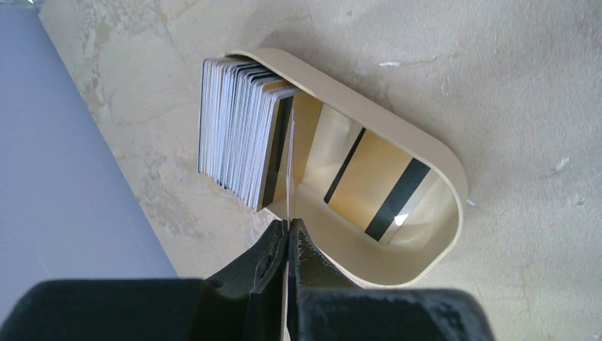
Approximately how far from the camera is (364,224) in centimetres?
23.1

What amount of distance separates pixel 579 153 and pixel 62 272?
533 millimetres

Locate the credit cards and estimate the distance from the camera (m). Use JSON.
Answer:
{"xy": [237, 136], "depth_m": 0.193}

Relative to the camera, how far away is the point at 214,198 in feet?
1.097

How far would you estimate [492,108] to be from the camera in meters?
0.165

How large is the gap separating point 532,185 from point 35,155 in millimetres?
528

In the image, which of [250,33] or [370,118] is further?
[250,33]

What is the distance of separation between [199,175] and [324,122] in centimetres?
17.9

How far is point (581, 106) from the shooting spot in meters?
0.145

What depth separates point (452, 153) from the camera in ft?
0.599

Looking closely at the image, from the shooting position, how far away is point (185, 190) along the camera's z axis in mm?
358

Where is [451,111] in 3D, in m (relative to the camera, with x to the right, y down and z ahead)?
(0.085, -0.036, 0.177)

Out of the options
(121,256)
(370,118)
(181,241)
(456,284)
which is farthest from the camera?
(121,256)

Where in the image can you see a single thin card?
(289, 187)

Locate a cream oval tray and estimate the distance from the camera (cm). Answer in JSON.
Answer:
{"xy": [384, 117], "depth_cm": 18.1}

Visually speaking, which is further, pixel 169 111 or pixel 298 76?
pixel 169 111

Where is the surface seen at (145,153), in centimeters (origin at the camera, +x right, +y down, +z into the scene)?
(-19.6, -2.4, 37.2)

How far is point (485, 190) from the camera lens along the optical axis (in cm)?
18.3

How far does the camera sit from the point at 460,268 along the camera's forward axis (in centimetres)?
21.2

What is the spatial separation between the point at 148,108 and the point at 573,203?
0.372m
